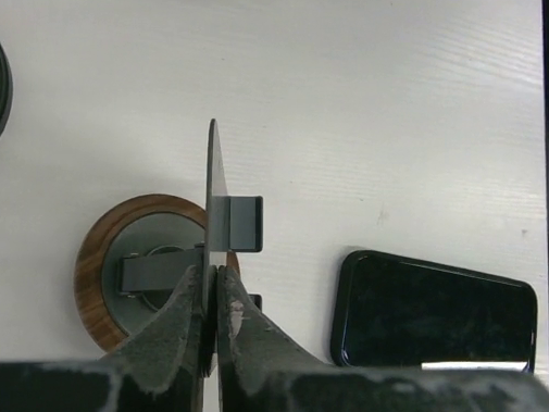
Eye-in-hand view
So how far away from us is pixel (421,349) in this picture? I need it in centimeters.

30.6 centimeters

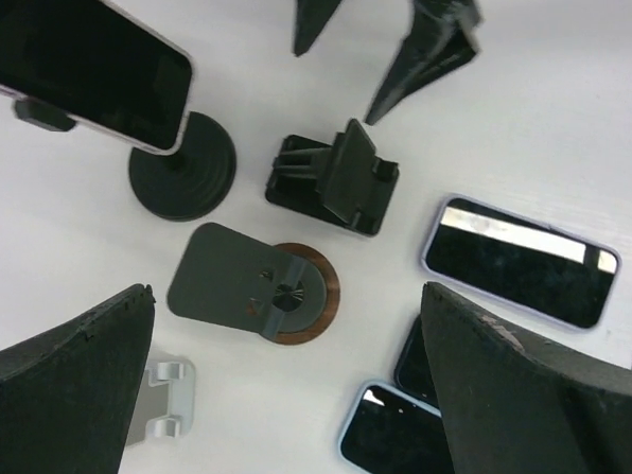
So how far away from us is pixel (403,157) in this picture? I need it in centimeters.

43.1 centimeters

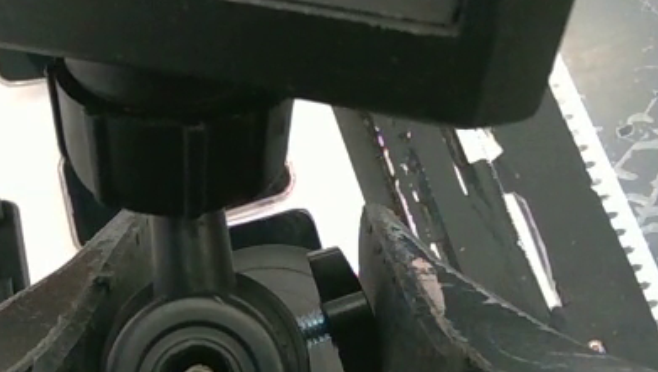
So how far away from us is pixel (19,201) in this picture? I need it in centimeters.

48.1 centimeters

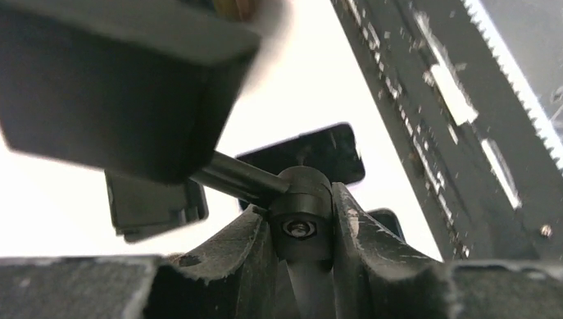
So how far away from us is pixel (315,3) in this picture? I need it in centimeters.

43.1 centimeters

